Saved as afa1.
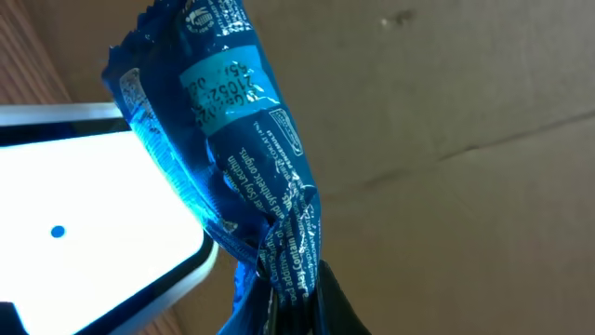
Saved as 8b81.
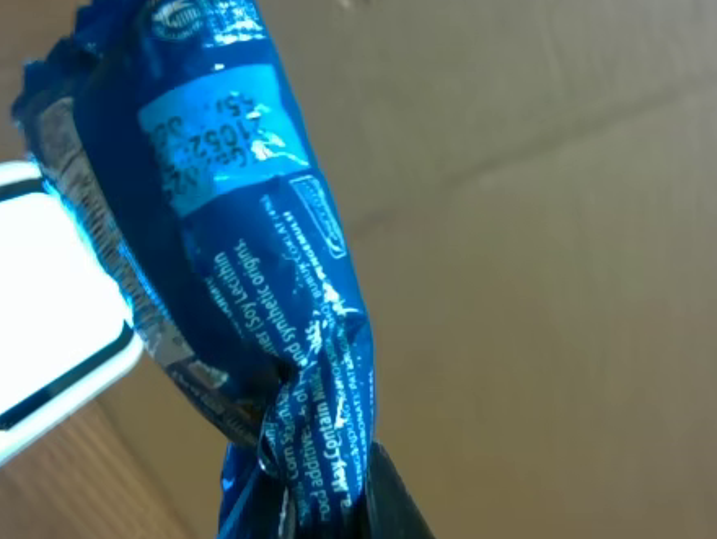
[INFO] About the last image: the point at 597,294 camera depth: 283 millimetres
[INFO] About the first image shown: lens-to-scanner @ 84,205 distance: 103 millimetres
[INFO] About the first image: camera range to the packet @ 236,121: 78 millimetres
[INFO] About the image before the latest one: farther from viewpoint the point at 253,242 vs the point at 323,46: the point at 323,46
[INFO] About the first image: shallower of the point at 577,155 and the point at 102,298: the point at 102,298
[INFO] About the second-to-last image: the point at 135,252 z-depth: 114 millimetres
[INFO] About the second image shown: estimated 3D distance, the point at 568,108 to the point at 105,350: 227 millimetres
